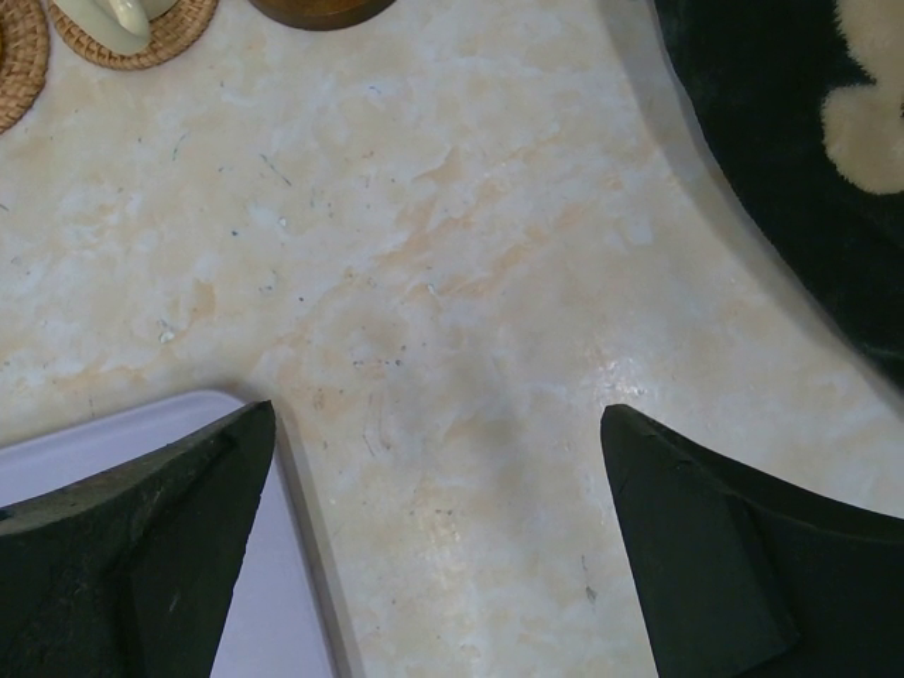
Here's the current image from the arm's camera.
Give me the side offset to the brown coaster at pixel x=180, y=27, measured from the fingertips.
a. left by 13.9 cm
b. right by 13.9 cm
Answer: a.
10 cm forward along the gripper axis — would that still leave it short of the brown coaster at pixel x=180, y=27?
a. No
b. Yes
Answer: b.
